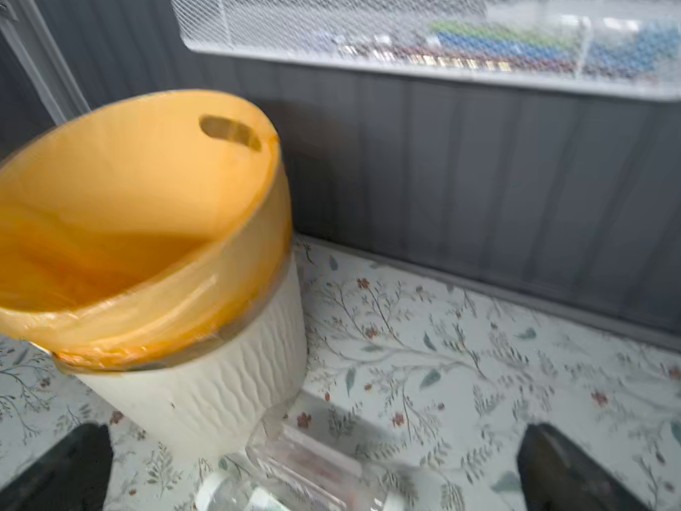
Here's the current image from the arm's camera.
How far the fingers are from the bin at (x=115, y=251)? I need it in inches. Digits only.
17.0

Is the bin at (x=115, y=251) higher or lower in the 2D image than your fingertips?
higher

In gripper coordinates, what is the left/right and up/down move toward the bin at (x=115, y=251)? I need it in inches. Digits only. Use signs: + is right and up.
-9.0, -6.2

